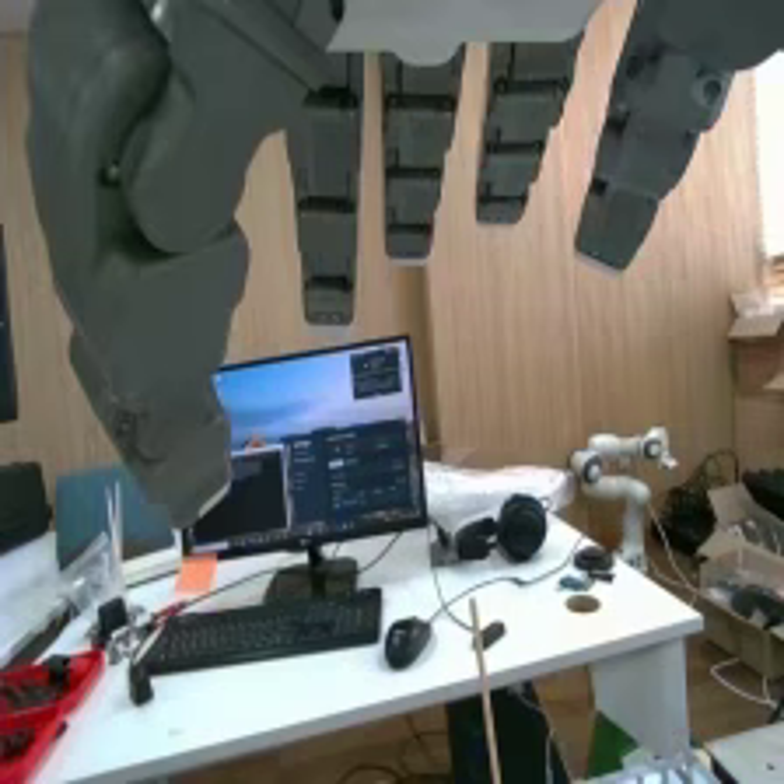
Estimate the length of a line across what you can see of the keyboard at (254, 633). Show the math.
Physical size: about 41.7 cm
Opposite edges: (153, 647), (379, 616)
Apparent size = sqrt((379 - 153)^2 + (647 - 616)^2) = 228 px
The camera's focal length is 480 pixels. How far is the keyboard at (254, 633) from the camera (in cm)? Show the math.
Distance = focal length * physical size / apparent size = 480 * 41.7 / 228 = 87.8 cm
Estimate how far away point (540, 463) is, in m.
2.595
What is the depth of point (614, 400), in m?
2.738
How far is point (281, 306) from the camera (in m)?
2.534
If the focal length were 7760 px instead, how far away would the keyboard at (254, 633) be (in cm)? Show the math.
Distance = focal length * physical size / apparent size = 7760 * 41.7 / 228 = 1419.3 cm
